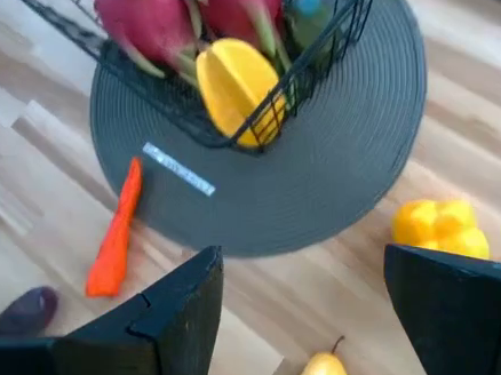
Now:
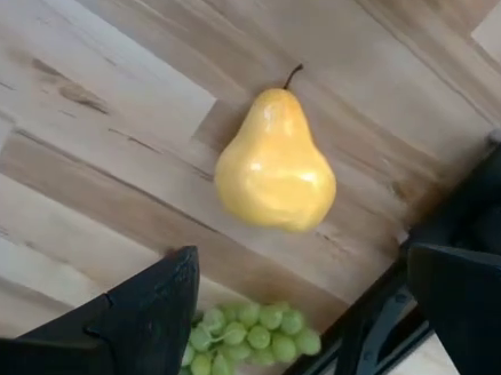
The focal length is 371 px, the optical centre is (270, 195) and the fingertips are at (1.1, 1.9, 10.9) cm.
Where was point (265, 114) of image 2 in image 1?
[314, 373]
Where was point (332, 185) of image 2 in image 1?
out of view
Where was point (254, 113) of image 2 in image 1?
[307, 371]
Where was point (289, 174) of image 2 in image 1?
out of view
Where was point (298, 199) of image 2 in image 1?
out of view
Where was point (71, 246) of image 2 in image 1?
out of view
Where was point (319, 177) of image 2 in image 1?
out of view
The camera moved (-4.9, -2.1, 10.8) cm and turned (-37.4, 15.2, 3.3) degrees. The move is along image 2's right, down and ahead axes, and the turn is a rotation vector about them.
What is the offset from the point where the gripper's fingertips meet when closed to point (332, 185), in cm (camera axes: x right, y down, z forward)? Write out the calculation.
In image 1: out of view, so can't triangulate
Depth by eye: about 22.8 cm
Right of the camera = (x - centre x) * depth / focal length = (332 - 270) * 22.8 / 371 = 3.8 cm
Down from the camera = (y - centre y) * depth / focal length = (185 - 195) * 22.8 / 371 = -0.6 cm
From the fingertips = (right, down, depth) - fingertips = (3.8, -0.6, 22.8) - (1.1, 1.9, 10.9) = (2.7, -2.5, 11.9) cm
Between the fingers? no
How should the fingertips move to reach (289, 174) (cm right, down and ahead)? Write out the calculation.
In image 1: out of view, so can't triangulate
Depth by eye: about 21.2 cm
Right of the camera = (x - centre x) * depth / focal length = (289 - 270) * 21.2 / 371 = 1.1 cm
Down from the camera = (y - centre y) * depth / focal length = (174 - 195) * 21.2 / 371 = -1.2 cm
From the fingertips = (right, down, depth) - fingertips = (1.1, -1.2, 21.2) - (1.1, 1.9, 10.9) = (0.0, -3.1, 10.3) cm
Between the fingers? no
